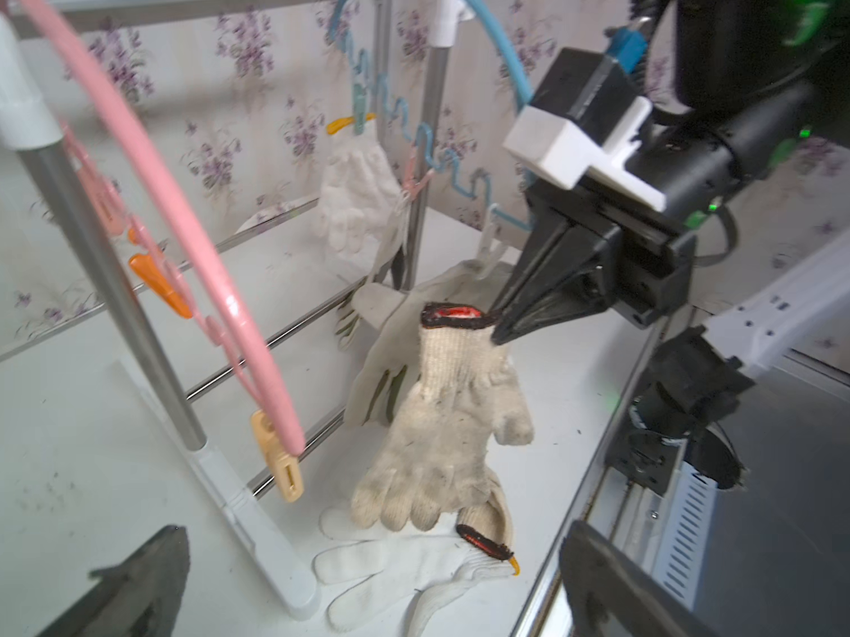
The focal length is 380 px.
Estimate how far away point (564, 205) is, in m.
0.245
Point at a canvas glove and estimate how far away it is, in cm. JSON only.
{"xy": [425, 478], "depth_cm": 31.3}
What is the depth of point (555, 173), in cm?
17.9
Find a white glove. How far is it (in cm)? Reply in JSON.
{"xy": [361, 192], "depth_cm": 60.6}
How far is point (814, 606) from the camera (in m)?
0.396
